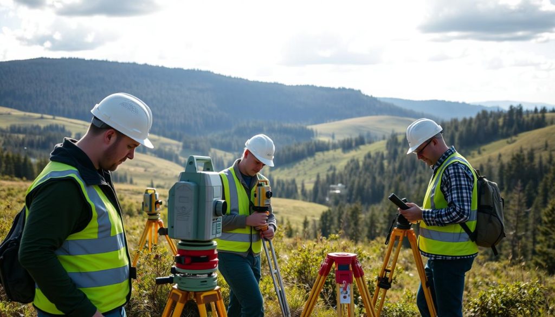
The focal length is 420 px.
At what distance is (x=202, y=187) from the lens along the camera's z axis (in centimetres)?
295

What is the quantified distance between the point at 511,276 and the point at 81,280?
941 centimetres

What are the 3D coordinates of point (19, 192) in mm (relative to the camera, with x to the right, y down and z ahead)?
(-10484, 1386, 17203)

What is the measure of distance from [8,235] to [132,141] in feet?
3.15

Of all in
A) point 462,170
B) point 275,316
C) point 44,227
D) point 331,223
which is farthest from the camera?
point 331,223

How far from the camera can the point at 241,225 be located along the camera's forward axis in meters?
4.45

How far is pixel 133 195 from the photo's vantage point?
76125 millimetres

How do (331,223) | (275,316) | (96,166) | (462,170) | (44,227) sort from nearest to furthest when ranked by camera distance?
1. (44,227)
2. (96,166)
3. (462,170)
4. (275,316)
5. (331,223)

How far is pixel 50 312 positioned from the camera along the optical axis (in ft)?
8.54

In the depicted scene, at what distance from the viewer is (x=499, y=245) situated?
54.8 meters

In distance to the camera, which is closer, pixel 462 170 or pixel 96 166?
pixel 96 166

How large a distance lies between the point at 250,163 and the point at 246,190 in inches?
12.0

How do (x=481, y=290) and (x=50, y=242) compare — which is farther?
(x=481, y=290)

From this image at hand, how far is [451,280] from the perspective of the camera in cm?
461

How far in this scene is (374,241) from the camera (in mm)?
12422

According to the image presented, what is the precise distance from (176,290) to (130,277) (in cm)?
34

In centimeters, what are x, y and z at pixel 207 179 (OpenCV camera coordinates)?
(-49, 14, 295)

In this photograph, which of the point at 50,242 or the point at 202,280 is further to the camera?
the point at 202,280

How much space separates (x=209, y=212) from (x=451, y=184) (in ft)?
9.31

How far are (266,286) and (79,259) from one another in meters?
4.06

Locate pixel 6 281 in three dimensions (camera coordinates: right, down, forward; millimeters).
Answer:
(-1638, 743, 2559)

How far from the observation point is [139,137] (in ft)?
9.21

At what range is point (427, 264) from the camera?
5086 millimetres
